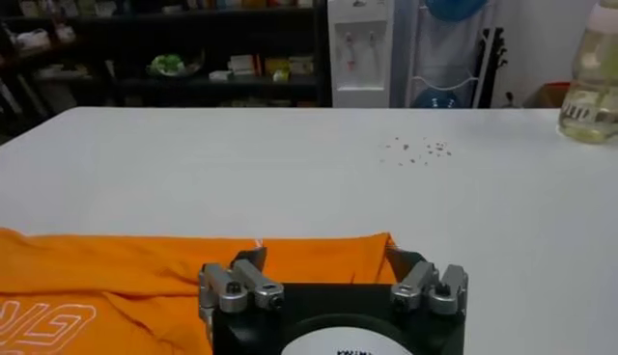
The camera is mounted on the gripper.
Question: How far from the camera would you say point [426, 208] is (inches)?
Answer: I'd say 16.7 in.

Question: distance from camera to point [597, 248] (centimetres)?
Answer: Looks like 35.1 cm.

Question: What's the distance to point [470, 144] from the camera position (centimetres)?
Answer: Its depth is about 53.6 cm.

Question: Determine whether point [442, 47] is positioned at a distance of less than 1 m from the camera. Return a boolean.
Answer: false

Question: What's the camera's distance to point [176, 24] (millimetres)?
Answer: The camera is 1969 mm from point [176, 24].

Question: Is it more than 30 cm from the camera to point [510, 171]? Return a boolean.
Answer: true

